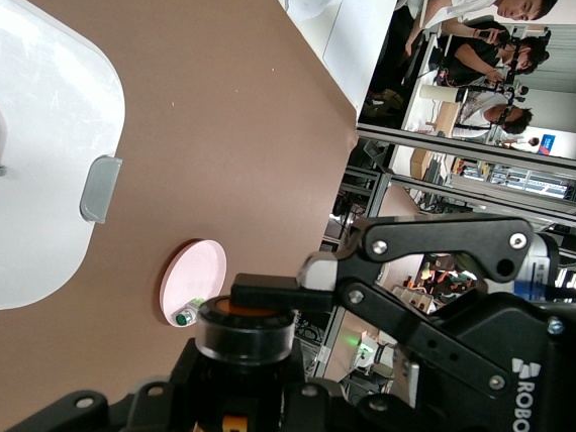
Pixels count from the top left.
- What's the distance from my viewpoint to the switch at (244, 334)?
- about 0.128 meters
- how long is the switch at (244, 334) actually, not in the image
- about 0.035 meters
